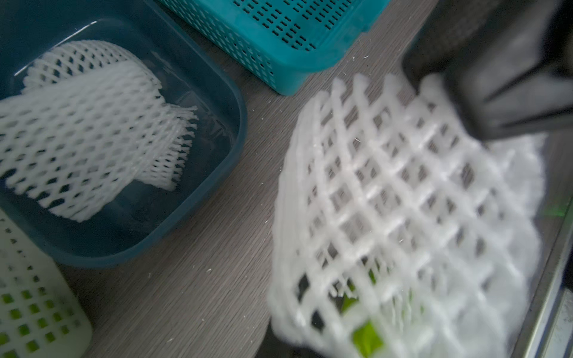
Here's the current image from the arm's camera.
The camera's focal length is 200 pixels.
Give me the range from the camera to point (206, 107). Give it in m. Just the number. 0.216
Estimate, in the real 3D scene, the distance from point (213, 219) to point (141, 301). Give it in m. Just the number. 0.090
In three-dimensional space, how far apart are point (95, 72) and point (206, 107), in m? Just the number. 0.089
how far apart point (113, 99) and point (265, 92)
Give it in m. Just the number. 0.141
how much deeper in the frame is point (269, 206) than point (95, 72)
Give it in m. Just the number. 0.073
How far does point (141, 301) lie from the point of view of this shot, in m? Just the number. 0.181
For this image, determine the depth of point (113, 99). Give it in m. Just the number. 0.139
